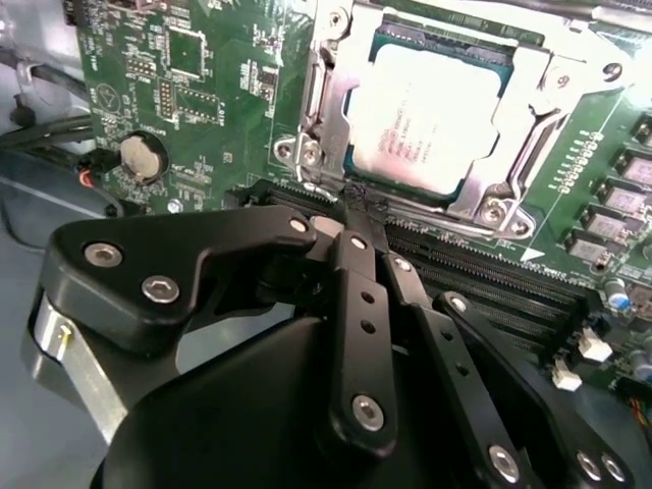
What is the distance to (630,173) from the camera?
0.396 feet

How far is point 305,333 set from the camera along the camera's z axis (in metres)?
0.08

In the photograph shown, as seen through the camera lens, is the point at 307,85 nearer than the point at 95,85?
Yes

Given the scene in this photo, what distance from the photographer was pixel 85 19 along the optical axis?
6.17 inches

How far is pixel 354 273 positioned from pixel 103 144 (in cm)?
15.6

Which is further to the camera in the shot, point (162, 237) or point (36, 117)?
point (36, 117)

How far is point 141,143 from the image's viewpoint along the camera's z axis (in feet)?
0.57

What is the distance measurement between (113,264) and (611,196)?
0.460 ft

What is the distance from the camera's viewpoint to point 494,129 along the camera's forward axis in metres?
0.13

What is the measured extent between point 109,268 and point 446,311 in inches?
3.41

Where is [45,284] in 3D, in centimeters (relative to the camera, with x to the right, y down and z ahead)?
(-4.9, 0.7, 7.0)

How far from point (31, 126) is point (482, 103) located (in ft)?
0.73

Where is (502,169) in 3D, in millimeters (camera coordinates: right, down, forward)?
(59, -24, 134)

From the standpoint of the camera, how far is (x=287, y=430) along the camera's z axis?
0.06 metres

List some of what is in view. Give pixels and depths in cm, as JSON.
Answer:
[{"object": "coin battery", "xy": [141, 155], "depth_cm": 17.9}, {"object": "cpu cover", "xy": [341, 46], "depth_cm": 12.8}]

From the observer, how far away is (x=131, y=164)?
0.604ft

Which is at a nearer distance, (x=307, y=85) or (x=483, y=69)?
(x=483, y=69)

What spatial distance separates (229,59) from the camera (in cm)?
14.9
